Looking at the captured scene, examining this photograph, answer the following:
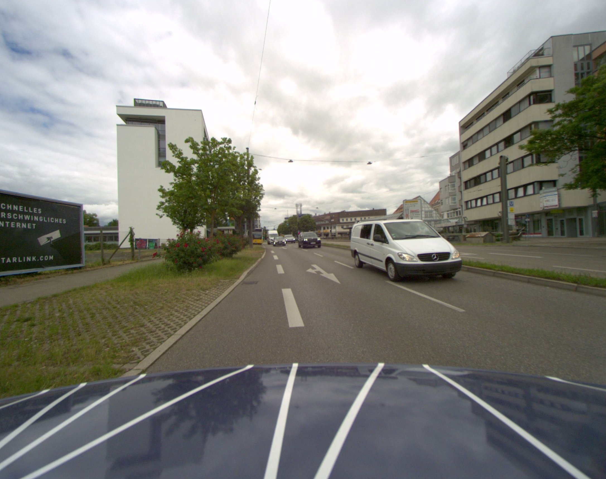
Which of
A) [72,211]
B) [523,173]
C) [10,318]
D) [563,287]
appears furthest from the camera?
[523,173]

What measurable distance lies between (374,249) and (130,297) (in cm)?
756

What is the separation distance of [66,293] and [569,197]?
43.0 m

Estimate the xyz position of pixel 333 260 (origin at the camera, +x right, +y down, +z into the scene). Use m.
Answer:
(1.77, 1.23, 14.90)

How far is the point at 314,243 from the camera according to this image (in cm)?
2650

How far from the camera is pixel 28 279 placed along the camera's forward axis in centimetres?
891

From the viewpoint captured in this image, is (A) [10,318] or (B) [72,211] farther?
(B) [72,211]

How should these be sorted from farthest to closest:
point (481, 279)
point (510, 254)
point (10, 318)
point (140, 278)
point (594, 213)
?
1. point (594, 213)
2. point (510, 254)
3. point (140, 278)
4. point (481, 279)
5. point (10, 318)

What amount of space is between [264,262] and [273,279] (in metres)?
6.06

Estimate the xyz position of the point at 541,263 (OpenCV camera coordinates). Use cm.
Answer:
(1059, 108, 1167)

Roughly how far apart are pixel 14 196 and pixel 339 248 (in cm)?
2014

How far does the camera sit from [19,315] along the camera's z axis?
17.9ft

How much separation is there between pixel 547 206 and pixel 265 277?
36.8 m

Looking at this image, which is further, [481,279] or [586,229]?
[586,229]

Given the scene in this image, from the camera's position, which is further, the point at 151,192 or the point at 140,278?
the point at 151,192

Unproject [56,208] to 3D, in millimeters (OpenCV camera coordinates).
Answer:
(-10037, -1259, 9988)

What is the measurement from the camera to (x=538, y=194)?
108 ft

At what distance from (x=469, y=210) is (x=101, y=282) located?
55.6 meters

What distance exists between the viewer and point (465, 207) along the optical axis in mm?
50070

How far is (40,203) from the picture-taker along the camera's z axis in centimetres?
930

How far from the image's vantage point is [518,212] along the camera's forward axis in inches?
1435

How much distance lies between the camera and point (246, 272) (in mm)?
10527

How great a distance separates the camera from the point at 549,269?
993 cm
